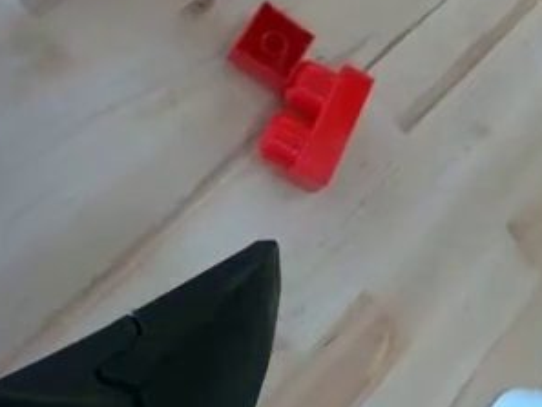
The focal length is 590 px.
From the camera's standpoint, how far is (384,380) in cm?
32.8

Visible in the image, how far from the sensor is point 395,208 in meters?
0.337

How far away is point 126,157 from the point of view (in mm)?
301

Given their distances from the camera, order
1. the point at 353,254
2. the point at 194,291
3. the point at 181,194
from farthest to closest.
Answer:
the point at 353,254
the point at 181,194
the point at 194,291

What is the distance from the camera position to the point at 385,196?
336 mm

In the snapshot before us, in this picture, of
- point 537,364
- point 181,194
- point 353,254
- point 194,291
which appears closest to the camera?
point 194,291

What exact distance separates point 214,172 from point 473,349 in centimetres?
18.4

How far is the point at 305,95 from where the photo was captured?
11.89 inches

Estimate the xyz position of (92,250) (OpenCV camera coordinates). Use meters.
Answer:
(-0.079, 0.021, 0.295)

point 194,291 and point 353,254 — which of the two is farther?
point 353,254

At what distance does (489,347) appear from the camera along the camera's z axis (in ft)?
1.142

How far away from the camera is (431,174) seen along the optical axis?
34.4cm

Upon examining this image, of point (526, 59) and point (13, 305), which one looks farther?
point (526, 59)

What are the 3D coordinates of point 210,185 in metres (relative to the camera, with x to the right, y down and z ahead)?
(-0.029, -0.010, 0.310)

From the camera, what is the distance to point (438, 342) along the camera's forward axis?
13.34 inches

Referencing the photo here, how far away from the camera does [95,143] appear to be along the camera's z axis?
0.976ft

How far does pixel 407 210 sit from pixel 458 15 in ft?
0.434

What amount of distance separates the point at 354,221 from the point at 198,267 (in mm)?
87

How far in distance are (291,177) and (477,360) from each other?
0.159 meters

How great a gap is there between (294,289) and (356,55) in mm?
136

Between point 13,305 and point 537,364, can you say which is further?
point 537,364

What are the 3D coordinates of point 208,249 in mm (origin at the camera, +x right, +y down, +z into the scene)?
(-29, 22, 308)

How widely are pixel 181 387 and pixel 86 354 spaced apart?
11 millimetres
